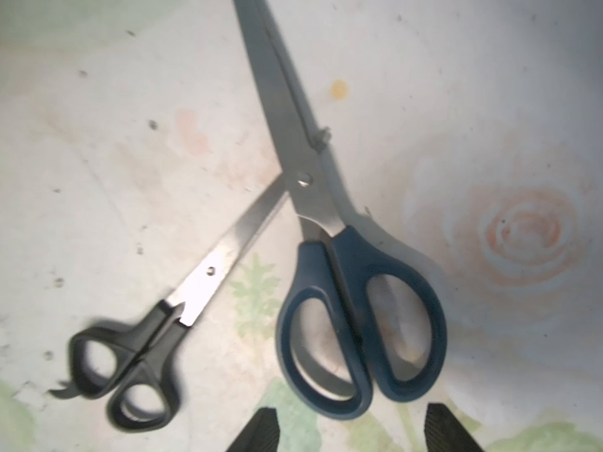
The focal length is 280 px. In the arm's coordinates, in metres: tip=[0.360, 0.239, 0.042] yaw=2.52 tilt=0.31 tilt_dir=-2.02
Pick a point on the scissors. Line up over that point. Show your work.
Scissors: pixel (338, 261)
Spot straight below the gripper: (346, 375)
Gap right in the image ≈ -0.003 m
Gap up in the image ≈ 0.045 m
Image right, in the arm's axes = (cos(yaw), sin(yaw)) = (cos(2.52), sin(2.52)) = (-0.813, 0.582)
Image up, in the arm's axes = (-sin(yaw), cos(yaw)) = (-0.582, -0.813)
Move = gap right · image right + gap up · image up = -0.003 · (-0.813, 0.582) + 0.045 · (-0.582, -0.813) = (-0.024, -0.038) m
Goal = tip + move = (0.360, 0.239) + (-0.024, -0.038) = (0.336, 0.201) m
Distance to move = √((-0.024)² + (-0.038)²) = 0.045 m
Lined up before the move (within 0.02 m)? 0.045 ≥ 0.02, so no
